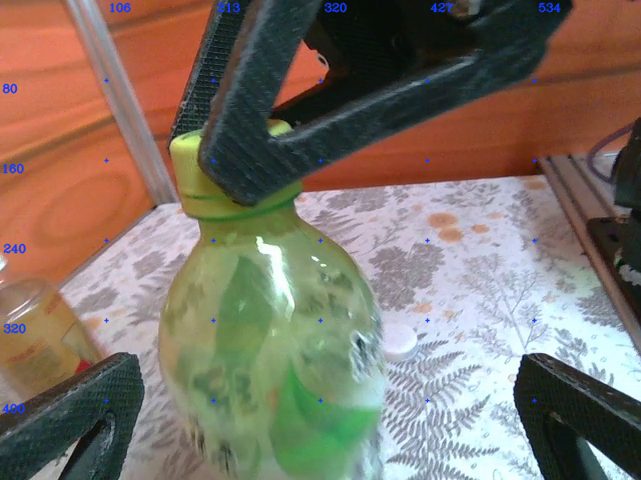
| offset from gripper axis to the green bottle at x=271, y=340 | left: 1.3 cm / up: 1.0 cm |
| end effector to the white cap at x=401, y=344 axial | 20.3 cm |
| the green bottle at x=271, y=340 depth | 9.2 cm |
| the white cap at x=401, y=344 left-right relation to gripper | right |
